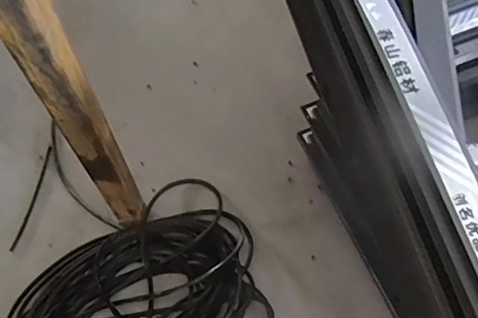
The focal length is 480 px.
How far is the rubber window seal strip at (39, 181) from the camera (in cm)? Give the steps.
Edges: (55, 125), (13, 252)
Physical size ≈ 28.1 cm
Size in pixels = √((55 - 13)² + (252 - 125)²) = 134 px
Depth = focal length × physical size / size in pixels = 480 × 28.1 / 134 = 100.7 cm
